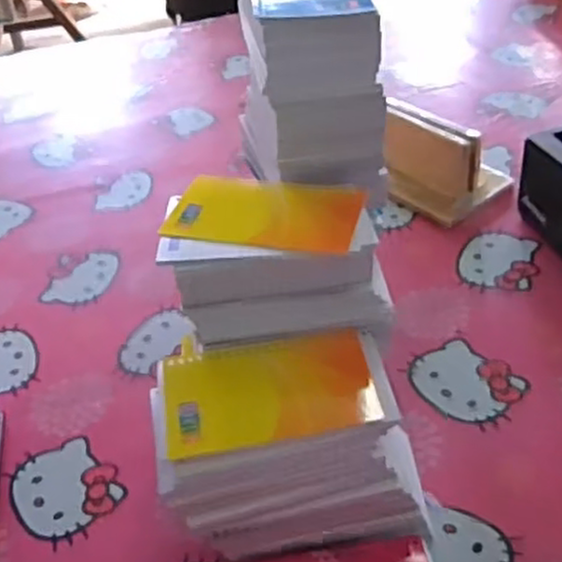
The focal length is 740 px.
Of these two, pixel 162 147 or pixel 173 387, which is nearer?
pixel 173 387

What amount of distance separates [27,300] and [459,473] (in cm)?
43.4

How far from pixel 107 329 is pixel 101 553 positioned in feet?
0.713

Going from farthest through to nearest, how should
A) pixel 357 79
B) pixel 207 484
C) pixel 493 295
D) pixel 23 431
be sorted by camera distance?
pixel 493 295, pixel 23 431, pixel 357 79, pixel 207 484

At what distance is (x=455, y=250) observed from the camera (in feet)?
2.377

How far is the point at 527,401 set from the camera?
23.08 inches

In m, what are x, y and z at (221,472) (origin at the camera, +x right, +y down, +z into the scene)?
(-0.035, 0.111, 0.446)

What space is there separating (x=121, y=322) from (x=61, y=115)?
0.445m

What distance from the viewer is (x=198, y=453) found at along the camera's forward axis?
1.466 feet

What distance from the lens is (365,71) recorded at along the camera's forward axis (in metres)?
0.507

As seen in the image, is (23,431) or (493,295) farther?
(493,295)

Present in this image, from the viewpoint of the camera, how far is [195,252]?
0.485 m

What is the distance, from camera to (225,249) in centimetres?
48.7

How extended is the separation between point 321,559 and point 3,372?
1.076 ft

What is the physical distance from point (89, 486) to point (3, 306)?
0.240m

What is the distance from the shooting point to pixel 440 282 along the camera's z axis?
27.31 inches

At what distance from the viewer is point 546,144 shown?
0.684 m

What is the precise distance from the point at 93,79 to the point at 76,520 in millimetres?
765

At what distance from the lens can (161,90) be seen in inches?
41.61

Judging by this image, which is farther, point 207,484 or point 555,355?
point 555,355

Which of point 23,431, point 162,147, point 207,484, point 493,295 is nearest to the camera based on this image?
point 207,484

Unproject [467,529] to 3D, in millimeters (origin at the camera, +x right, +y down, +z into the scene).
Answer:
(124, 164, 515)

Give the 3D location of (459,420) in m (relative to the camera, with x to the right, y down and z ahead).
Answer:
(0.135, 0.104, 0.576)
